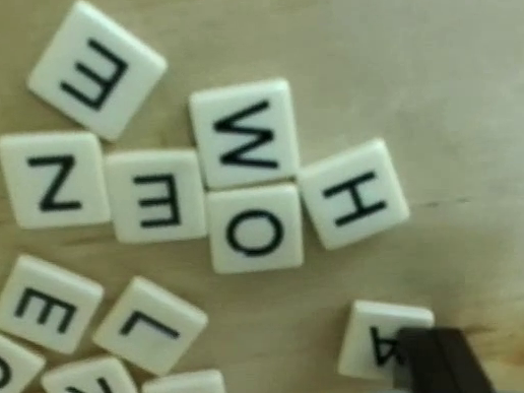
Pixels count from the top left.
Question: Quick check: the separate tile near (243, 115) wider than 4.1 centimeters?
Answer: no

